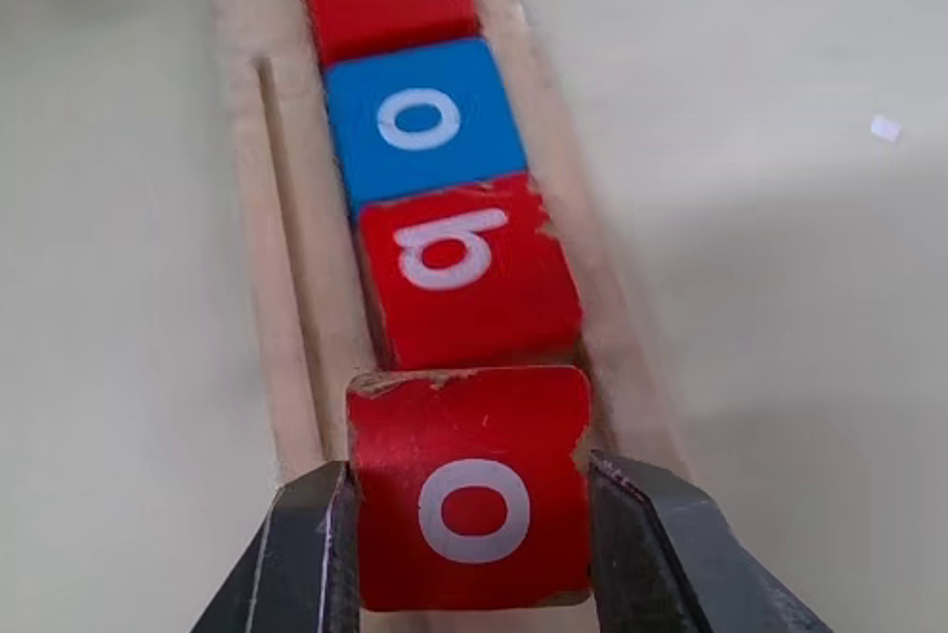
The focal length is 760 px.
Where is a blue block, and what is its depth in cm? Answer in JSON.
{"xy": [421, 115], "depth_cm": 13.0}
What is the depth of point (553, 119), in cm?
13.6
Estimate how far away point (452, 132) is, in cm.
12.9
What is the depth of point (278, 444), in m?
0.116
